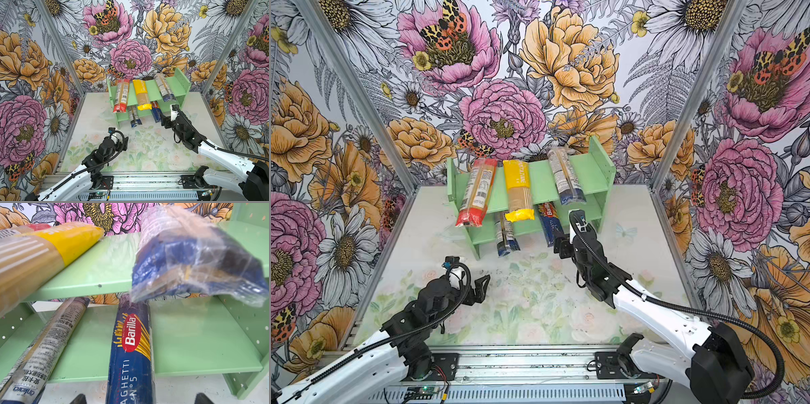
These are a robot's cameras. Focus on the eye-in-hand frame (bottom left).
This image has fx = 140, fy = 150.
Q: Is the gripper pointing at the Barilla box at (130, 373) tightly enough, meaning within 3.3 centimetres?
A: no
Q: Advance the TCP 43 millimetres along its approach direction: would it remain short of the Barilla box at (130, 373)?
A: yes
